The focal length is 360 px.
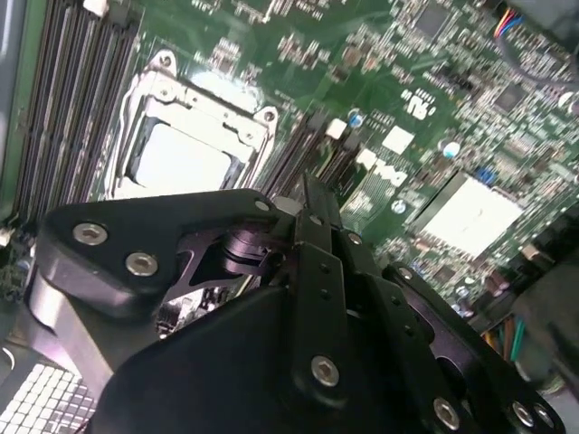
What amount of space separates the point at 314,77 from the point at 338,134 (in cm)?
3.1

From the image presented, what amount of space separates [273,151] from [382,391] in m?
0.142

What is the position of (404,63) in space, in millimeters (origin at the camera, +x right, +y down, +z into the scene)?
(56, -73, 172)

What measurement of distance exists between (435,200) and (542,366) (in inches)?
4.48

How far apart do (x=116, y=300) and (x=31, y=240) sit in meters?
0.191

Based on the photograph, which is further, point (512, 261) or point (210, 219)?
point (512, 261)

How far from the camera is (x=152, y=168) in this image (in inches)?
7.61

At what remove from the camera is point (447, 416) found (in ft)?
0.217

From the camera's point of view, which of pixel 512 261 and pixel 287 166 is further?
pixel 512 261

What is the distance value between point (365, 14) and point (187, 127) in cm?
10.0

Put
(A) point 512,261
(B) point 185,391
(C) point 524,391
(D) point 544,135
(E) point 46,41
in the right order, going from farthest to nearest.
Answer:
(A) point 512,261 > (D) point 544,135 > (E) point 46,41 > (C) point 524,391 > (B) point 185,391

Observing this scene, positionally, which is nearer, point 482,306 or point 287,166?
point 287,166

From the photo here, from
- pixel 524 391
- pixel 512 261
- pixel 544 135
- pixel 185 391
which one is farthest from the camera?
pixel 512 261

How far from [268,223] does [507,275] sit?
0.651 feet

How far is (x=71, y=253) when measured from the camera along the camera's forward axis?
2.65 inches

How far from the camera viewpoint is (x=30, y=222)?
21.6 centimetres

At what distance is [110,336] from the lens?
67mm

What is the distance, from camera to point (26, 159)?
19.6cm

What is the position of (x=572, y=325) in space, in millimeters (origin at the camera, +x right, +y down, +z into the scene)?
(149, 58, 187)

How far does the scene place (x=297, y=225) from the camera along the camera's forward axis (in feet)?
0.399

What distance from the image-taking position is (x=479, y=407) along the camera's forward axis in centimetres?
8.8

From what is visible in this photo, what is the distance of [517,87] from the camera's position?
17.8cm

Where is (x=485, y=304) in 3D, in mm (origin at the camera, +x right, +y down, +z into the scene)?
(136, 62, 246)
